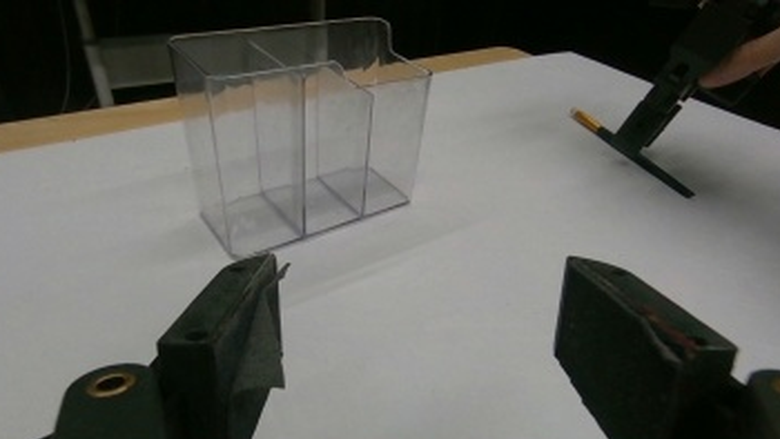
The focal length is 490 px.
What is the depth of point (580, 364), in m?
0.090
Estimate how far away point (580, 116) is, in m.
0.454
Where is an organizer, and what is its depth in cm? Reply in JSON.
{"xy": [304, 99], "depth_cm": 22.8}
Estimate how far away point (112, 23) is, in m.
1.397
